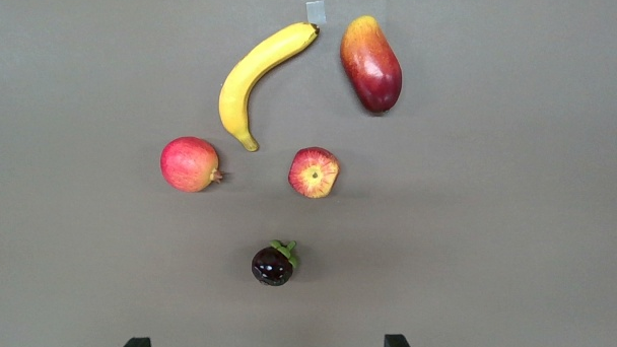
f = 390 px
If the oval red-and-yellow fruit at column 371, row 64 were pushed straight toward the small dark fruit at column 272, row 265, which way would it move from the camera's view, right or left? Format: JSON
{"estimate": "left"}
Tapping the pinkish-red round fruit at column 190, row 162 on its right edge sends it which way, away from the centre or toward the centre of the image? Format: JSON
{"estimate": "away from the centre"}
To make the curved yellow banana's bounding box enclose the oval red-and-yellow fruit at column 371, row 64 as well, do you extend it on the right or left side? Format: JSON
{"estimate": "right"}
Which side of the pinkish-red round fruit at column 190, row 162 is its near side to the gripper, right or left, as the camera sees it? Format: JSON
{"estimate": "right"}
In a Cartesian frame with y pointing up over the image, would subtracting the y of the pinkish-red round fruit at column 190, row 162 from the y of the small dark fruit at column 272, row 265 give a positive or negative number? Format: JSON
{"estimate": "negative"}
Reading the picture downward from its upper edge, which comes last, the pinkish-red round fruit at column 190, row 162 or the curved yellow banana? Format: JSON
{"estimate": "the pinkish-red round fruit"}
